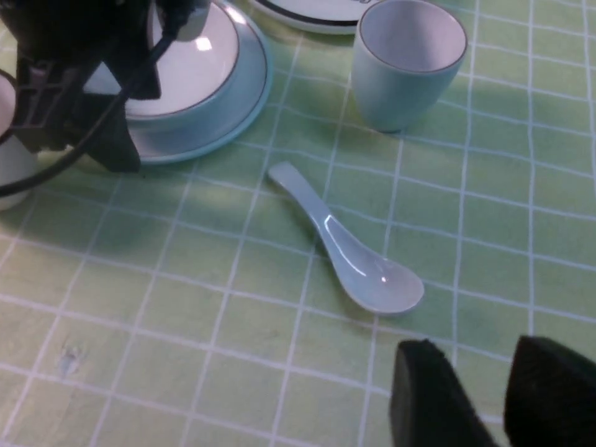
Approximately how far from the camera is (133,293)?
0.351m

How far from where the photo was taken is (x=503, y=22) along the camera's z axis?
515 mm

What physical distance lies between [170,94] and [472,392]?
295 millimetres

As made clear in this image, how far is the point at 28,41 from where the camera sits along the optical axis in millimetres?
288

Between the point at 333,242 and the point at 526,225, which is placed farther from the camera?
the point at 526,225

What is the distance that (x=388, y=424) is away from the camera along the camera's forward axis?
0.325 m

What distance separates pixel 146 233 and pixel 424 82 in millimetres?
208

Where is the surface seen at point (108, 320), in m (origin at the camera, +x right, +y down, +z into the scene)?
(-0.117, 0.060, 0.341)

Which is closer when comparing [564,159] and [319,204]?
[319,204]

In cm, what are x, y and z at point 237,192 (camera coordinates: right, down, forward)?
(-4.3, -2.2, 39.8)

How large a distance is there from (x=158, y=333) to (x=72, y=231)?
94 mm

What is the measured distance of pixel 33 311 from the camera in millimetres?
339

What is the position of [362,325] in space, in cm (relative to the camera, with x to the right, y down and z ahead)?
(4.0, 6.4, 35.6)

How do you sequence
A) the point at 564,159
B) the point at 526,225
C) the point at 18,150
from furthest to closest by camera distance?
the point at 564,159 → the point at 526,225 → the point at 18,150

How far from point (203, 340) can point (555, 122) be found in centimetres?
32.4

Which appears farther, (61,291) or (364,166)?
(364,166)

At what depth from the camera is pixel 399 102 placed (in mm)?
395

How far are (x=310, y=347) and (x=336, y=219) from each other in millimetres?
89

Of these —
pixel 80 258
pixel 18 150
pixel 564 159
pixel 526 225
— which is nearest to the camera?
pixel 18 150

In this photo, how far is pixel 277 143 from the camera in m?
0.423

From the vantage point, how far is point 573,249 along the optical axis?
40.0 cm

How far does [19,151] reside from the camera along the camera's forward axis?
0.325 m

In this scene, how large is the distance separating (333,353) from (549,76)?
31.0 centimetres
